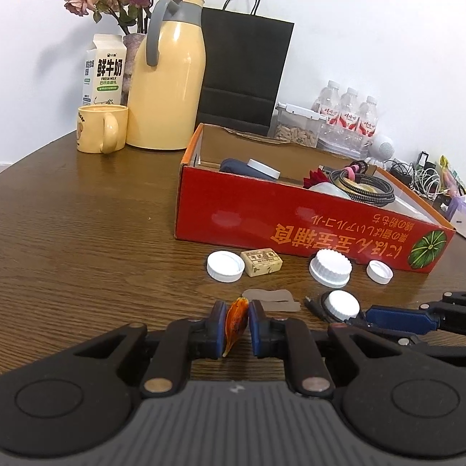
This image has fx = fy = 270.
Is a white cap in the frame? yes
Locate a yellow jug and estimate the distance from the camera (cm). (167, 83), 39.8 cm
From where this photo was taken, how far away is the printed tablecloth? can't see any printed tablecloth
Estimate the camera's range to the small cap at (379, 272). around 25.5 cm
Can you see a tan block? yes
